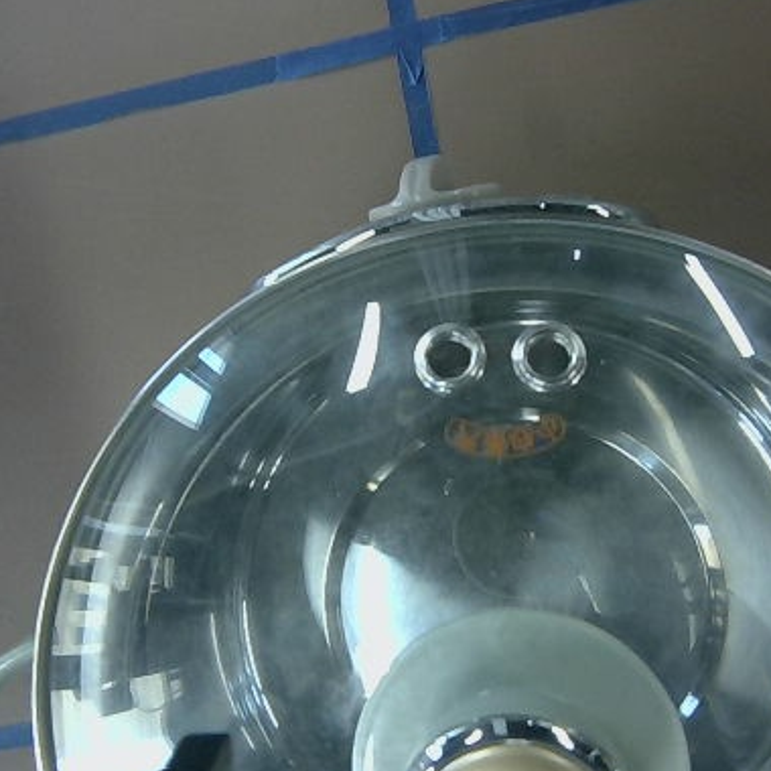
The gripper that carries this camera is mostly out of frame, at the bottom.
- If we only count the gripper's forward direction, how far is the lid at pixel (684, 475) from the fingertips?
- I'd say 13.4 cm.
- Give me the in-plane correction for aiming the gripper at the lid.
- 6.3 cm to the right and 2.3 cm up, roughly.
